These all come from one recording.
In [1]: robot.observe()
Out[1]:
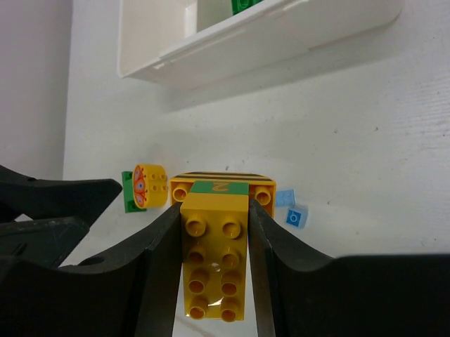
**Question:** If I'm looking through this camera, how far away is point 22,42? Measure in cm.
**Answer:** I'd say 67.1 cm.

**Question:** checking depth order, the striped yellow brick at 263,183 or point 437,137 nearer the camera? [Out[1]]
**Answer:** Closer: the striped yellow brick at 263,183

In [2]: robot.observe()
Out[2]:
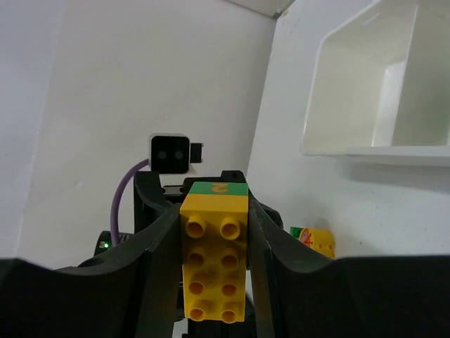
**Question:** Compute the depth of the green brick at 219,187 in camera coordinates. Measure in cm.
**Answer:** 15.4 cm, roughly.

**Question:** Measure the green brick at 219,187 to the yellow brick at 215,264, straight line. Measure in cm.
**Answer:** Roughly 4.2 cm.

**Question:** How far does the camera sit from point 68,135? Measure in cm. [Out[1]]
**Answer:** Roughly 65.6 cm.

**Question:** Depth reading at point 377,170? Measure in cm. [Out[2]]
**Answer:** That's 33.0 cm.

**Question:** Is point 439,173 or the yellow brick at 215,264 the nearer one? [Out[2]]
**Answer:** Closer: the yellow brick at 215,264

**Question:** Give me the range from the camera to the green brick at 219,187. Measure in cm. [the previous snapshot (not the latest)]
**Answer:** The camera is 15.4 cm from the green brick at 219,187.

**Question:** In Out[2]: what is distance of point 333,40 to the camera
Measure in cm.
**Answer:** It's about 31.5 cm away.

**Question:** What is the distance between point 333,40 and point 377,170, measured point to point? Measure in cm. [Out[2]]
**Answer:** Around 16.0 cm.

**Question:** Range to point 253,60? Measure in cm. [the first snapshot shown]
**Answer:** 27.8 cm.

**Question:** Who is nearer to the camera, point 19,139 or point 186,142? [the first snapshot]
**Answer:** Point 186,142 is the nearer one.

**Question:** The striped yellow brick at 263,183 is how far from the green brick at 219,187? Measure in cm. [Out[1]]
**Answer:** Roughly 2.6 cm in a straight line.

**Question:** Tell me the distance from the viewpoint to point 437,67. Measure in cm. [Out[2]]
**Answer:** Estimated at 24.0 cm.

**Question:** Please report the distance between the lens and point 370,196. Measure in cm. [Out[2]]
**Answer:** About 33.3 cm from the camera.

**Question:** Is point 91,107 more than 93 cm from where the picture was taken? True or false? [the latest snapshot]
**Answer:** False.

